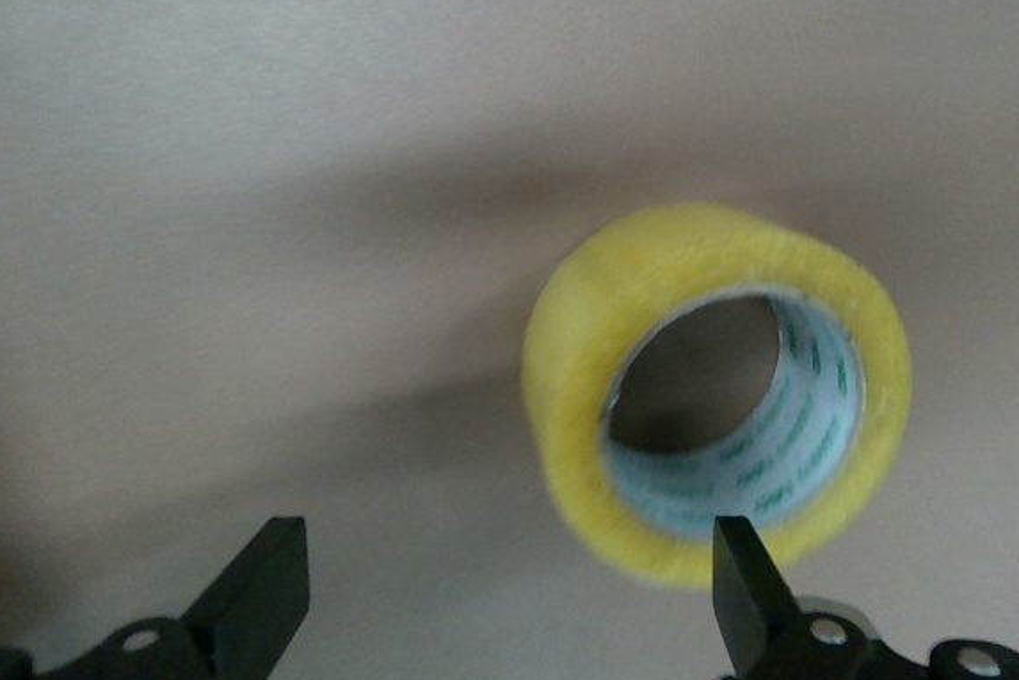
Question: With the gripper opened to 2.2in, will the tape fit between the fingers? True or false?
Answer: False

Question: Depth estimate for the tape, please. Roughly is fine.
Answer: Approximately 8in.

